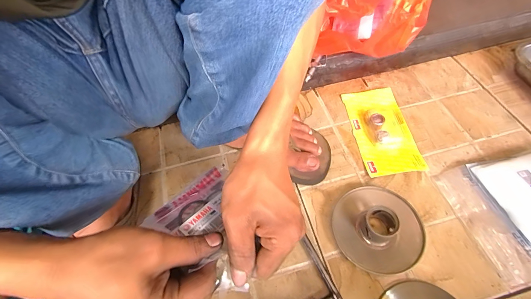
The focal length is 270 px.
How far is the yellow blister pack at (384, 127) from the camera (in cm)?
46.3
